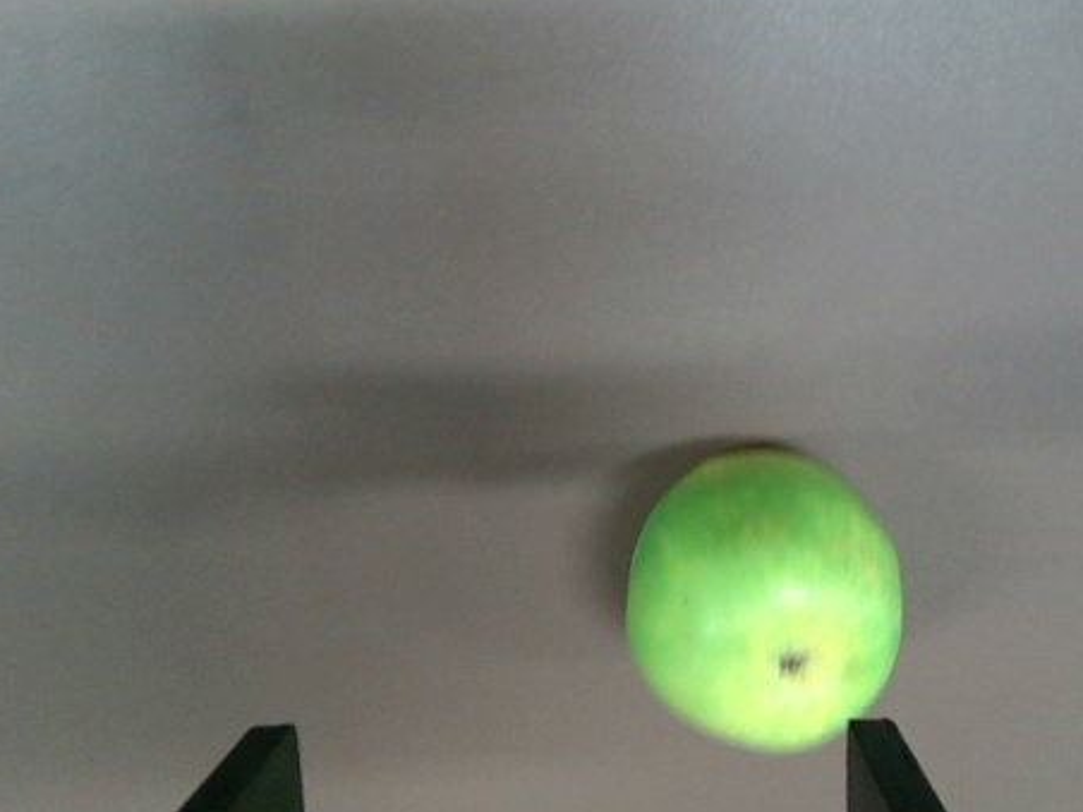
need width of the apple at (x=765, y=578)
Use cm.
7.6
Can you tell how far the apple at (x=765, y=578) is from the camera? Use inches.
9.4
